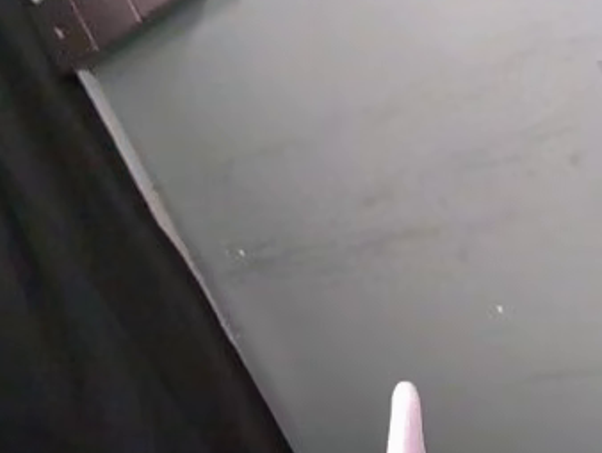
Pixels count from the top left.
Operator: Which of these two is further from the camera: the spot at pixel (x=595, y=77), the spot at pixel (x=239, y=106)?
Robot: The farther one is the spot at pixel (x=239, y=106).
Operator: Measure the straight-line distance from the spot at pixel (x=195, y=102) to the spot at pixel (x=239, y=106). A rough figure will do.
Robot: roughly 65 mm
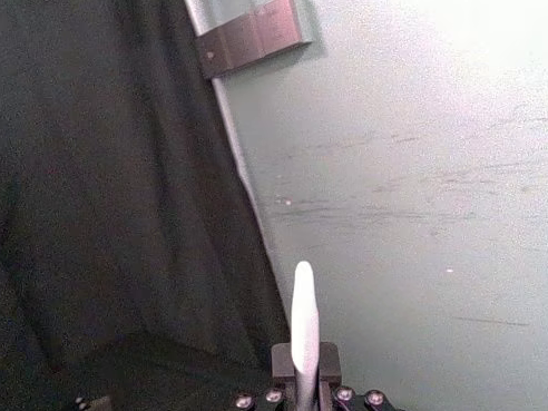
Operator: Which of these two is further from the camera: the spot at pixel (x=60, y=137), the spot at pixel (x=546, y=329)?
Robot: The farther one is the spot at pixel (x=60, y=137).
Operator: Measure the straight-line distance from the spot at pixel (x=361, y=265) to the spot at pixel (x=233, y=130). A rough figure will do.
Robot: roughly 384 mm
